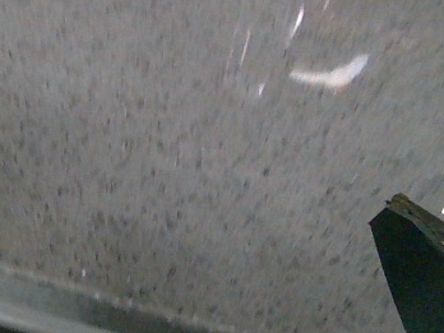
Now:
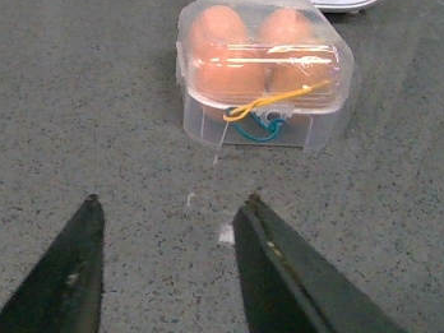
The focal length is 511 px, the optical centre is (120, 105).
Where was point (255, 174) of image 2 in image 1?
[407, 8]
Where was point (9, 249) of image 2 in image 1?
[118, 42]
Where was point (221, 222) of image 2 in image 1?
[358, 55]
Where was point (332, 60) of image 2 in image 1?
out of view
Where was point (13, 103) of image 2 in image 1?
out of view
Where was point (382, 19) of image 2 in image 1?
out of view
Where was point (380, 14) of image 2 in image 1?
out of view
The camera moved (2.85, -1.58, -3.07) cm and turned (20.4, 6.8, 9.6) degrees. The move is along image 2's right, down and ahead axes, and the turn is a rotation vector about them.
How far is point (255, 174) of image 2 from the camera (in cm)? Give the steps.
Match in image 1: (407, 8)
Lens distortion: small
Corrected for the turn = (407, 8) rotated by (-20.4, -6.8, -9.6) degrees = (324, 153)
Disparity in x = 324 - 255 = 69 px
Pixels from centre = 324 - 120 = 204 px
Depth = (focal length * move right - pixels from centre * move ahead) / disparity = (511 * 2.85 - 204 * (-3.07)) / 69 = (1456.35 - (-626.28)) / 69 = 2082.63 / 69 = 30.2 cm
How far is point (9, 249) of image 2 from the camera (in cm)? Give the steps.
Match in image 1: (118, 42)
Lens distortion: small
Corrected for the turn = (118, 42) rotated by (-20.4, -6.8, -9.6) degrees = (61, 233)
Disparity in x = 61 - 9 = 52 px
Pixels from centre = 61 - 120 = -59 px
Depth = (focal length * move right - pixels from centre * move ahead) / disparity = (511 * 2.85 - (-59) * (-3.07)) / 52 = (1456.35 - 181.13) / 52 = 1275.22 / 52 = 24.5 cm
